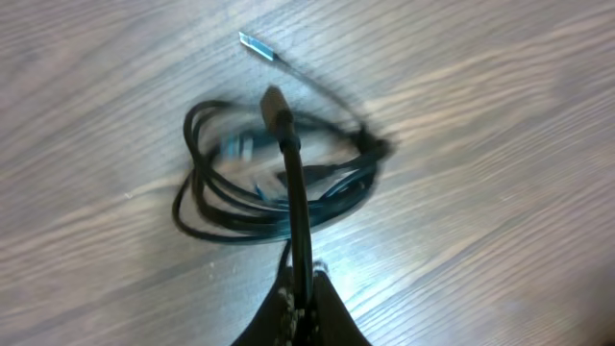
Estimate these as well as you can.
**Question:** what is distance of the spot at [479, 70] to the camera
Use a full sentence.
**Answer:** In camera coordinates, the spot at [479, 70] has a depth of 0.285 m.

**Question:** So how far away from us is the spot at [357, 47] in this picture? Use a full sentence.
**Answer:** The distance between the lens and the spot at [357, 47] is 0.264 m.

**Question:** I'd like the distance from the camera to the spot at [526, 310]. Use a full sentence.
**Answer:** The camera sees the spot at [526, 310] at a depth of 0.335 m.

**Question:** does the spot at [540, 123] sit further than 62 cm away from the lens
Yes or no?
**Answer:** no

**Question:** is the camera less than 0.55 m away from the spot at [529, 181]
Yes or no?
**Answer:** yes

